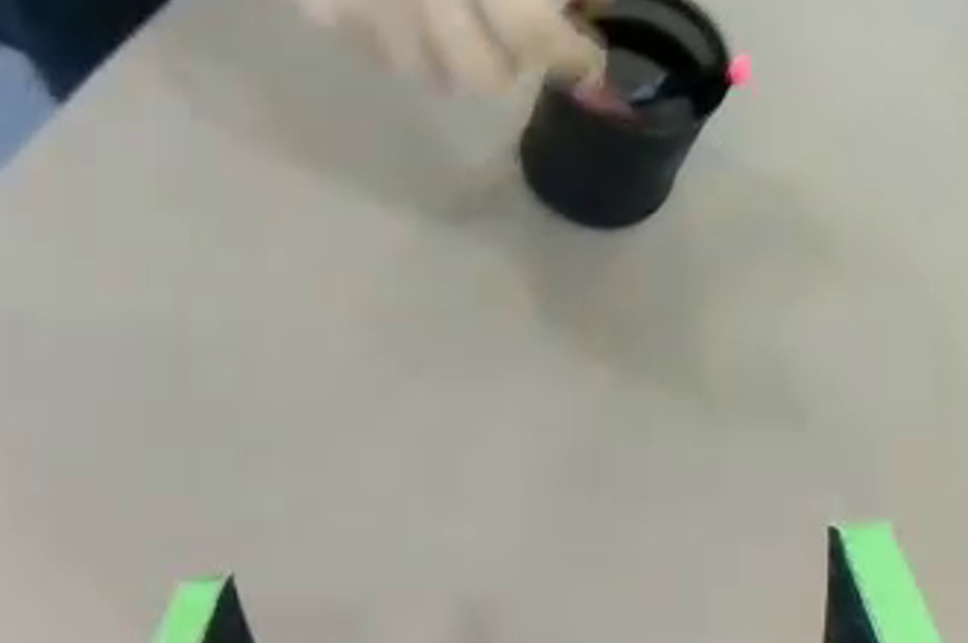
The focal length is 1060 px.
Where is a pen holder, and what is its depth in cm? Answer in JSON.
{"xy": [598, 150], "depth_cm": 47.5}
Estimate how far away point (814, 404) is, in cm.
52.0
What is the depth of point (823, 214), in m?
0.561
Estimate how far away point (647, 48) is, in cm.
49.4
